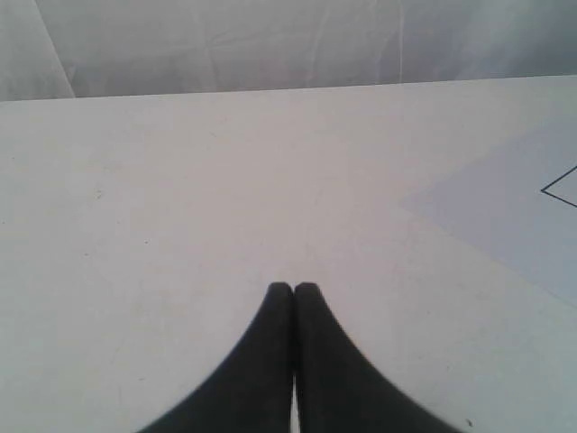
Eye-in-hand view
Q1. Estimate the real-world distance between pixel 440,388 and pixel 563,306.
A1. ~4.7 inches.

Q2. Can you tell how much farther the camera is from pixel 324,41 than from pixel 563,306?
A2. ~16.8 inches.

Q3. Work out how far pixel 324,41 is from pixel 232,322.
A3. ~21.9 inches.

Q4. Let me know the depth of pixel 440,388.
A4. ~10.7 inches.

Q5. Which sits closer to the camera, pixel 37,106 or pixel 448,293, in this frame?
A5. Pixel 448,293.

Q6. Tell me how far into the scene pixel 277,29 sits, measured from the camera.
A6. ~29.0 inches.

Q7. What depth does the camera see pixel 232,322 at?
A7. ~12.8 inches.

